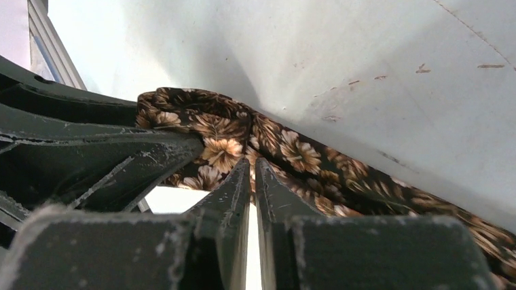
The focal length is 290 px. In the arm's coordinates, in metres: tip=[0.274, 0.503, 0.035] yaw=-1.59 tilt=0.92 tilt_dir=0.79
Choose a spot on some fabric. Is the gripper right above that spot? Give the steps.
Fabric: at (345, 187)
Where the gripper would land: (259, 159)
Offset right in the image ≈ 0.044 m
Offset up in the image ≈ -0.004 m
Image right, in the arm's axes = (cos(yaw), sin(yaw)) = (cos(-1.59), sin(-1.59)) = (-0.019, -1.000)
Image up, in the arm's axes = (-sin(yaw), cos(yaw)) = (1.000, -0.019)
Move = offset right × image right + offset up × image up = 0.044 × (-0.019, -1.000) + (-0.004) × (1.000, -0.019) = (-0.005, -0.044) m
Goal = tip + move = (0.274, 0.503) + (-0.005, -0.044) = (0.269, 0.459) m
Distance to move = √((-0.005)² + (-0.044)²) = 0.044 m
Lined up (within 0.02 m)? 0.044 ≥ 0.02, so no
